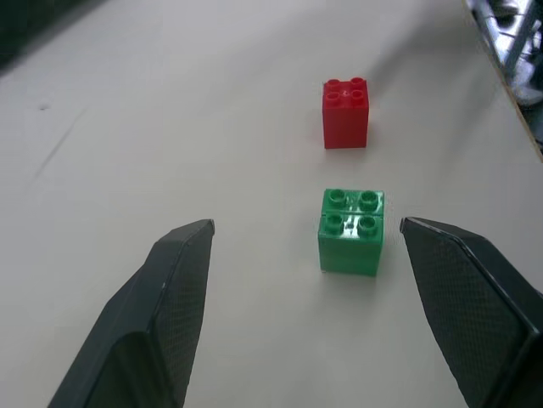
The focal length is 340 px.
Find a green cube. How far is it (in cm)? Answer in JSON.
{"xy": [351, 229], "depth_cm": 16.9}
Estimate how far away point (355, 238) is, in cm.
16.6
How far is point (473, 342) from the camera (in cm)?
6.8
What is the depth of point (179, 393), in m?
0.068
